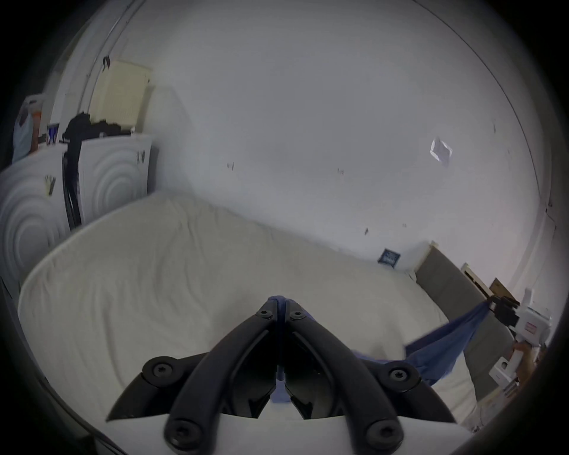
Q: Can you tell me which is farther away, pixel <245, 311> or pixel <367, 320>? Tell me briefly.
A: Between pixel <245, 311> and pixel <367, 320>, the greater distance from the camera belongs to pixel <367, 320>.
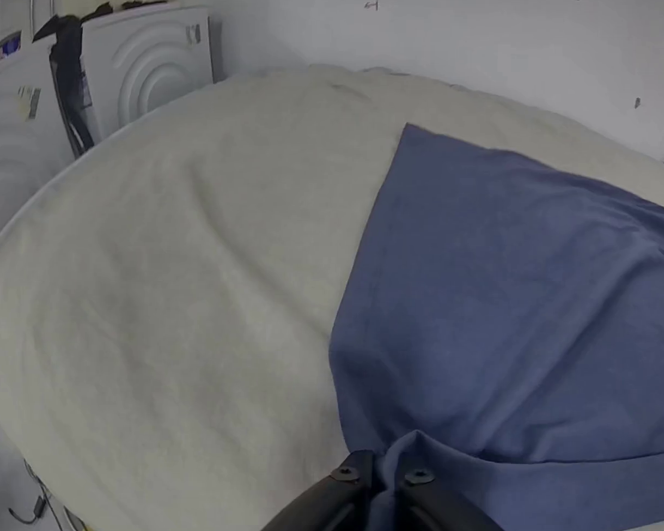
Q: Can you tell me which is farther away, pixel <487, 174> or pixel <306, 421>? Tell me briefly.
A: Between pixel <487, 174> and pixel <306, 421>, the greater distance from the camera belongs to pixel <487, 174>.
